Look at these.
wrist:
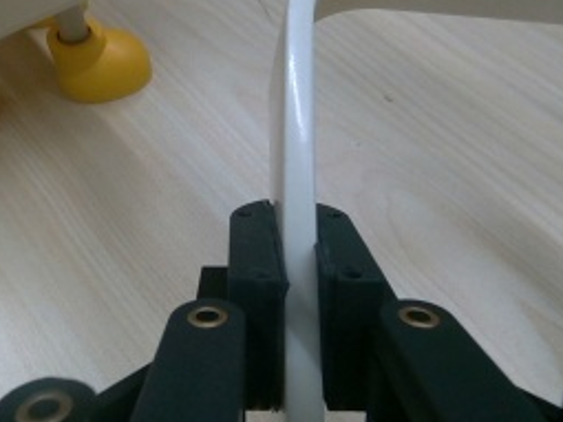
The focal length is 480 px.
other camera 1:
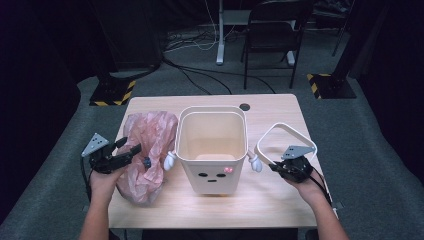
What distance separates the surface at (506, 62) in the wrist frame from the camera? approx. 10.6 inches
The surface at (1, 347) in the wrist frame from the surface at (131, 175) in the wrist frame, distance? approx. 3.4 inches
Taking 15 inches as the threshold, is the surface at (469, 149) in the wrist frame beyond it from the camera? no
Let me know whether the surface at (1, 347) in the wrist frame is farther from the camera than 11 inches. no
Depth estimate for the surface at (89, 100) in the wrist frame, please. approx. 8.8 inches
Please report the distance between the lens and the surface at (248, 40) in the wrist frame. approx. 10.1 inches
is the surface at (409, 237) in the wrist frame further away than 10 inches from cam no
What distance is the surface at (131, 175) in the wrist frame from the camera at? approx. 8.2 inches
